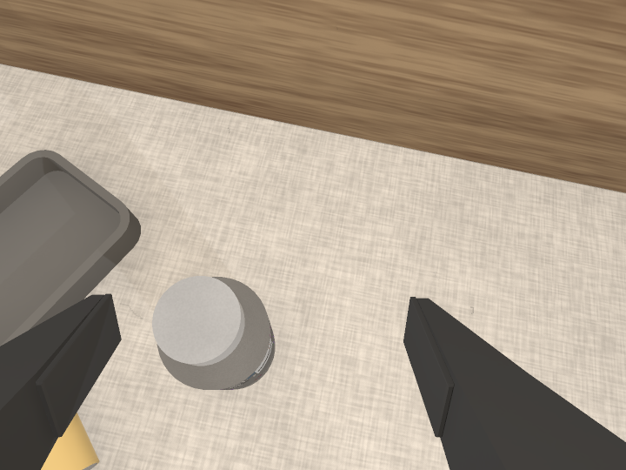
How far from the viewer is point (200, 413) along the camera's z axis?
22.4 centimetres

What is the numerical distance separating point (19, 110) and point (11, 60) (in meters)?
0.280

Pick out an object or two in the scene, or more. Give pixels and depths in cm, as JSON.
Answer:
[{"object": "bottle", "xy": [213, 333], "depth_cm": 13.8}, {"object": "tray", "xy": [55, 239], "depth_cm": 25.2}]

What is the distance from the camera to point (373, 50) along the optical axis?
0.362 m

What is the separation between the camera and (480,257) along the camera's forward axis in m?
0.265

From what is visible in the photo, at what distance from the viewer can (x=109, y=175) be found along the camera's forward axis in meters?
0.273

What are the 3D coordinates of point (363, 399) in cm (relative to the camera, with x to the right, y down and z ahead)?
(2.9, 9.3, 23.1)

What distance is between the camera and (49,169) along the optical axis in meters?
0.266

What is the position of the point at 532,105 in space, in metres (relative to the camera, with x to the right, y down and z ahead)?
(0.208, -0.122, 0.384)

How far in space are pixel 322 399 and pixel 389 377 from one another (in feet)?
0.136

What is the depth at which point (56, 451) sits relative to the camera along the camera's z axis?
0.193 m

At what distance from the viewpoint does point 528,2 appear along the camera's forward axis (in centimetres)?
29.4

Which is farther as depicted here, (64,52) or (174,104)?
(64,52)

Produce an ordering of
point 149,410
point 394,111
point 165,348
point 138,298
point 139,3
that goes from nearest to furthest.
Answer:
point 165,348
point 149,410
point 138,298
point 139,3
point 394,111

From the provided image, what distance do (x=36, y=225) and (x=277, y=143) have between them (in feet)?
0.535

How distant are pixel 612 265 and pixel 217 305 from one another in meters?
0.264

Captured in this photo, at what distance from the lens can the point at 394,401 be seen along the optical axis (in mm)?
232

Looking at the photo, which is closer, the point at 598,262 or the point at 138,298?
the point at 138,298
